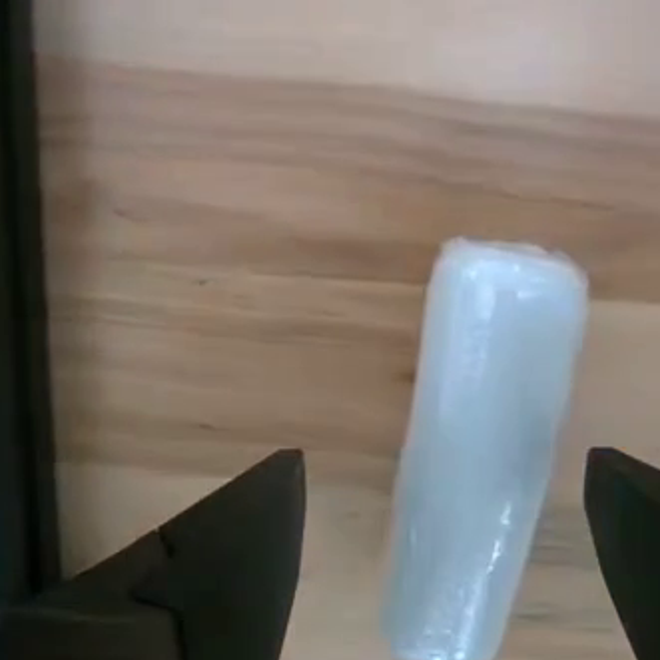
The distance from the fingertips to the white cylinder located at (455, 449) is 0.2 inches.
